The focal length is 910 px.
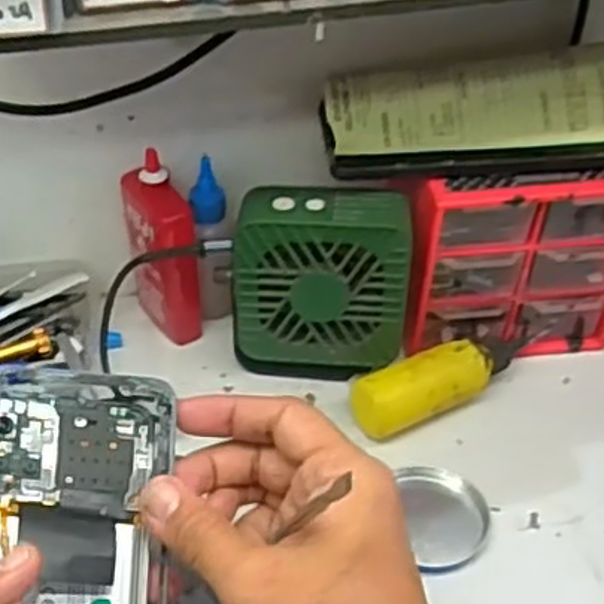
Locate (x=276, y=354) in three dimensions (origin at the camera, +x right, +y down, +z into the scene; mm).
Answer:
(-16, 32, 543)

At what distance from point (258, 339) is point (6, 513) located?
0.758ft

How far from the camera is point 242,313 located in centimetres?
52.7

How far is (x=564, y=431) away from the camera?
531 millimetres

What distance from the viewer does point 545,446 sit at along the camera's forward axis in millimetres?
524

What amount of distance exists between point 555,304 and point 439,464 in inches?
4.69

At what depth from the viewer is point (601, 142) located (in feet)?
1.688

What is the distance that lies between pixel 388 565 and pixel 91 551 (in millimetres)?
113

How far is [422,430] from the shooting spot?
53.8cm

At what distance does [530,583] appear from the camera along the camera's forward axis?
457 mm

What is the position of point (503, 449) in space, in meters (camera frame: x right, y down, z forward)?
(0.114, 0.085, 0.522)

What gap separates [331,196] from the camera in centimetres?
51.4

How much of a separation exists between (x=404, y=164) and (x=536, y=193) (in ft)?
0.231

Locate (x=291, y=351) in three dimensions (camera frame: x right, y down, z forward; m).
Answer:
(-0.007, 0.030, 0.542)

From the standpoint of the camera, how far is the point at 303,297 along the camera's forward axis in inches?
20.62

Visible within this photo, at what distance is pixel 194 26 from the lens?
0.385 metres

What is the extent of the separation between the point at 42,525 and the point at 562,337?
366 millimetres
